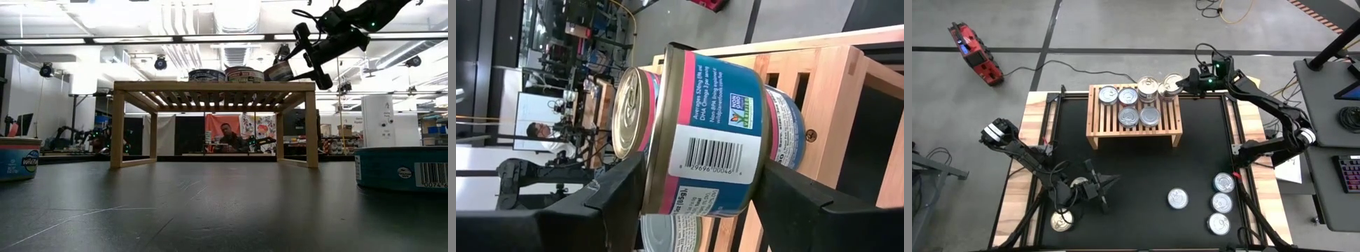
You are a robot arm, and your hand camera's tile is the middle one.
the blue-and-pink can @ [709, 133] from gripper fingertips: 3 cm
